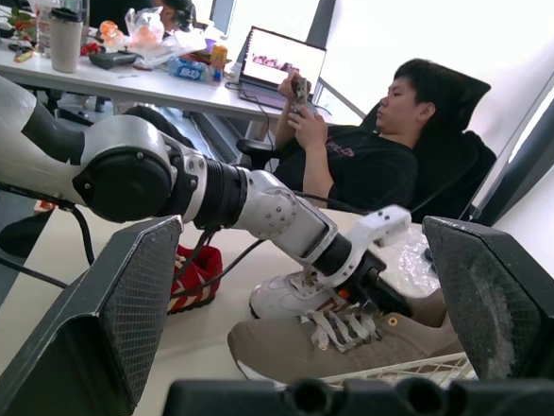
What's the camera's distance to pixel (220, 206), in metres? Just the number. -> 0.321
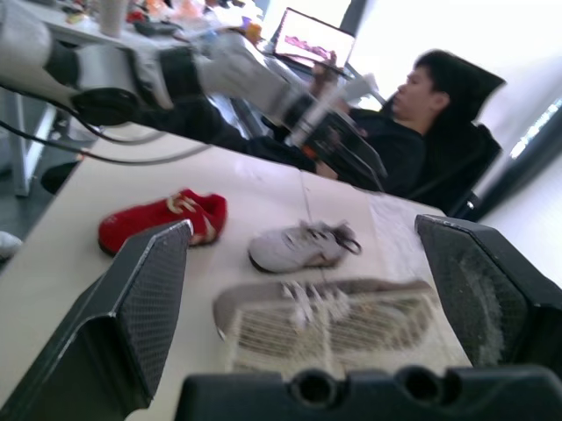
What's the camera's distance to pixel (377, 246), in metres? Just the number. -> 0.637
